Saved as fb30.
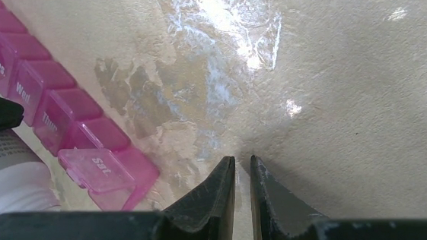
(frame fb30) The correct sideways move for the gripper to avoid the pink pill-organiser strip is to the right.
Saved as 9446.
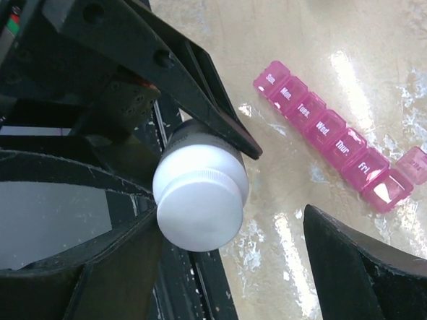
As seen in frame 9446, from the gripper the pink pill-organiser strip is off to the right.
